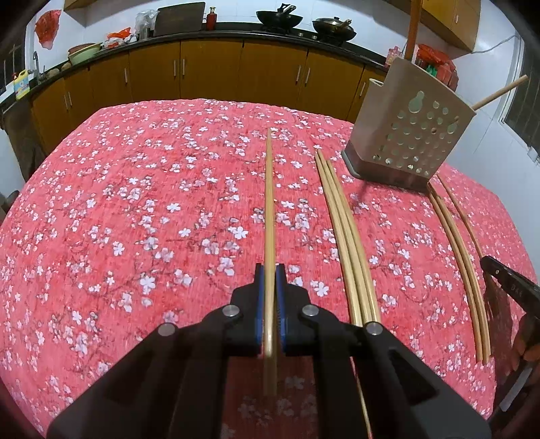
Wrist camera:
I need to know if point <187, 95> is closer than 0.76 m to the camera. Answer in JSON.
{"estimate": false}
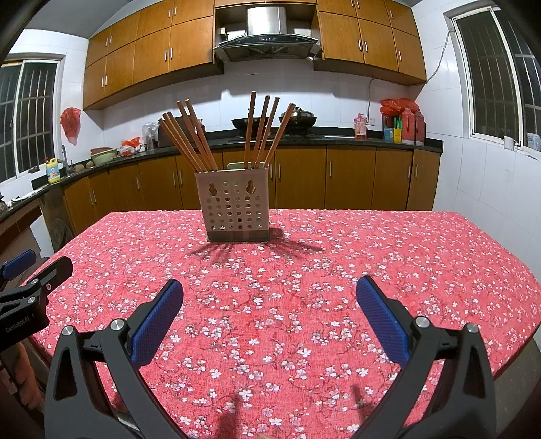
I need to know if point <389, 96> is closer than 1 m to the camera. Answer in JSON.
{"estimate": false}
